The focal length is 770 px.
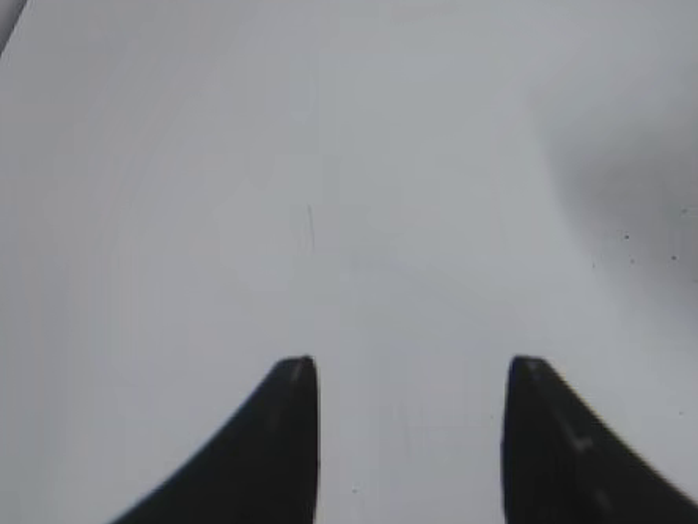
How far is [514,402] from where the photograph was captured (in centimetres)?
10.6

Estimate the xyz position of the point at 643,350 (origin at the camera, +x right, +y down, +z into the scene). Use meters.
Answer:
(0.155, 0.046, 0.404)

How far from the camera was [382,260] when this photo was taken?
45.8cm

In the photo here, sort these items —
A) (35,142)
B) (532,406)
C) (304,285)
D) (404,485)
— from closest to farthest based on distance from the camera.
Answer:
(532,406) → (404,485) → (304,285) → (35,142)

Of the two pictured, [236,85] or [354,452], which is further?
[236,85]

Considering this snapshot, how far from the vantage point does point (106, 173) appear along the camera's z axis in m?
0.528

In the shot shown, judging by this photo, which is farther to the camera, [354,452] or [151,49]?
[151,49]

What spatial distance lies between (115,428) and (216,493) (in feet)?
1.120

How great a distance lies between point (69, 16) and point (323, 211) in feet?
1.090

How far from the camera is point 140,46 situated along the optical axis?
0.625 meters

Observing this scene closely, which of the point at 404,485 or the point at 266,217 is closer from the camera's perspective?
the point at 404,485

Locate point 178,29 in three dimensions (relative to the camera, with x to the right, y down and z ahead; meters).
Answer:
(-0.141, -0.193, 0.638)

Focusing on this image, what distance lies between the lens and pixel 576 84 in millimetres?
551

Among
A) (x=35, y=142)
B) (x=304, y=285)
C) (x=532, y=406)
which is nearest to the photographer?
(x=532, y=406)

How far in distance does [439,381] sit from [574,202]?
15.5 cm

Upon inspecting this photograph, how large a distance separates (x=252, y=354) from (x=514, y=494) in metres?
0.323

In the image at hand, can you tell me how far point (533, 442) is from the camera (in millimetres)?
97

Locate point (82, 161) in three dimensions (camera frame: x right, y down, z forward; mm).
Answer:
(-182, -69, 538)

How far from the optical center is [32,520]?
0.377 m

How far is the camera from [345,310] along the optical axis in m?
0.437

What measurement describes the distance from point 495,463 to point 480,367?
5.3 centimetres

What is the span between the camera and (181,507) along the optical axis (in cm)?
8.0

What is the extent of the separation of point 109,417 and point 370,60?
32.6cm
